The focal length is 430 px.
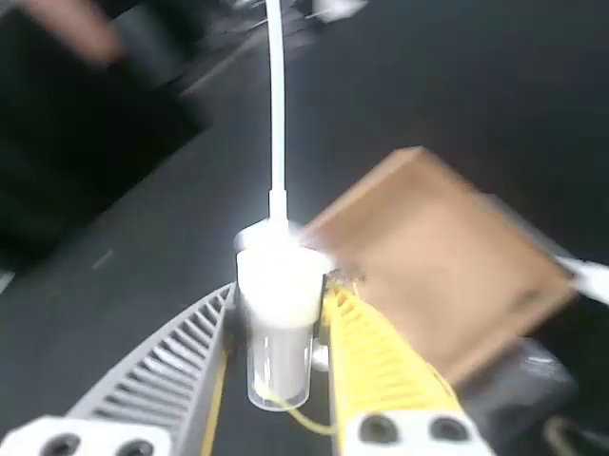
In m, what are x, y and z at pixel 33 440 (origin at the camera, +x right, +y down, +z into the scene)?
(-0.041, 0.034, 0.068)

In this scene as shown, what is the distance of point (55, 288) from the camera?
0.607 metres

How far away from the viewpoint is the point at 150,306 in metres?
0.522

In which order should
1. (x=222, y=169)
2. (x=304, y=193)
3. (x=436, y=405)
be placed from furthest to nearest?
(x=222, y=169) > (x=304, y=193) > (x=436, y=405)

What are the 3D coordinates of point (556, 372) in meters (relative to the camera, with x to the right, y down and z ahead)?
(0.184, 0.105, 0.304)

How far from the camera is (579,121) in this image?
0.373 m

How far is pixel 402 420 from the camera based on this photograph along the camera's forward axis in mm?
76

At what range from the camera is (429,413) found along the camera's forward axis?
0.256 feet

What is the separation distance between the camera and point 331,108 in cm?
50.1

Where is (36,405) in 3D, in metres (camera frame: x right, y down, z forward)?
(-0.311, 0.220, 0.524)

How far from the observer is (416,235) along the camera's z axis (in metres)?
0.388

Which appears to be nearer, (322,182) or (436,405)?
(436,405)

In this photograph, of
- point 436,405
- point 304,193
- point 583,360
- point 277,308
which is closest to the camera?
point 436,405

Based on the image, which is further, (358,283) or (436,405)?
(358,283)

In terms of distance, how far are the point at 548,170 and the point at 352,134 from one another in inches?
7.55

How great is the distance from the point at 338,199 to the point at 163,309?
9.62 inches

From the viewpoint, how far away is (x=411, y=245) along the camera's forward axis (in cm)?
38.7

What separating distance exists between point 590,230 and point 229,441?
334mm

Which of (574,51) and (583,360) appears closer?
(583,360)

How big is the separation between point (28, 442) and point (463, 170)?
1.281ft

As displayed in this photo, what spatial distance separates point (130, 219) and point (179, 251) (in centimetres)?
11.2

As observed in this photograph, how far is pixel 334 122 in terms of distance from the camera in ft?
1.612

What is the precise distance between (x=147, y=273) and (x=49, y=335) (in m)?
0.159
